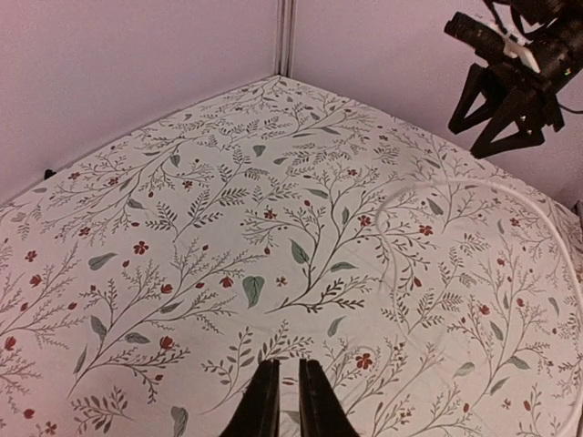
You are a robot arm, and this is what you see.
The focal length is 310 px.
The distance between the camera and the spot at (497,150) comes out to 0.25 m.
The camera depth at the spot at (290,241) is 0.31 m.
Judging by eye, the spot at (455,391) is 0.20 m from the camera.
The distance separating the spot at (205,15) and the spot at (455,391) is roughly 0.65 m.
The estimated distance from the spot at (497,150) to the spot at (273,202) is 0.25 m.
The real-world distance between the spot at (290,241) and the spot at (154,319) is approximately 0.15 m.
